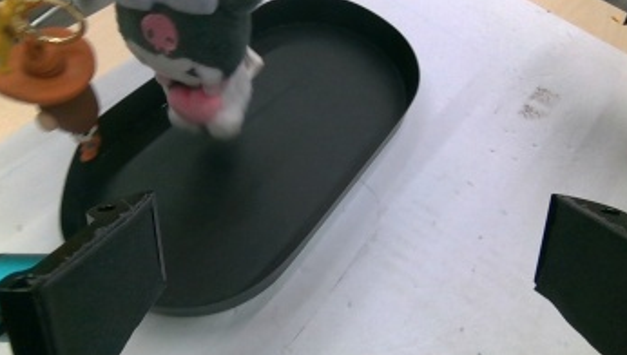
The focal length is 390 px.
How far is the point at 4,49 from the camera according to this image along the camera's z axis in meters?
0.133

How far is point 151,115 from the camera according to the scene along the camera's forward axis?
11.36 inches

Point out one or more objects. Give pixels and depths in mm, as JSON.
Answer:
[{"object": "tray", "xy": [379, 104], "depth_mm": 334}, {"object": "plush toy", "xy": [194, 40], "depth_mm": 196}]

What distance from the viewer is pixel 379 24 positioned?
351 millimetres

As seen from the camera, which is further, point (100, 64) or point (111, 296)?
point (100, 64)

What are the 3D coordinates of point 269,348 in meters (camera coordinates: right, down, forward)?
(-0.026, 0.101, 0.228)

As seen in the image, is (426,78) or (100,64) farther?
(426,78)

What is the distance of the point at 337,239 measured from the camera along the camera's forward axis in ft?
0.882

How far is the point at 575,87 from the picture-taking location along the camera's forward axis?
386mm

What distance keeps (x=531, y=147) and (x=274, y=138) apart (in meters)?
0.221

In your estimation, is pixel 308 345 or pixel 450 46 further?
pixel 450 46

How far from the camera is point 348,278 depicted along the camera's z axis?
25.6 centimetres

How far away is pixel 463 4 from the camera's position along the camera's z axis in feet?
1.402

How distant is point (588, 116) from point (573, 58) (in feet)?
0.256

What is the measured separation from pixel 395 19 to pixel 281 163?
0.696 feet

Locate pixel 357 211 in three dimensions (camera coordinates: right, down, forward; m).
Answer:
(0.032, 0.024, 0.282)

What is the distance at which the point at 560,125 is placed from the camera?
1.172 ft

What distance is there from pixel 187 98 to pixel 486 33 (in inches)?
12.77
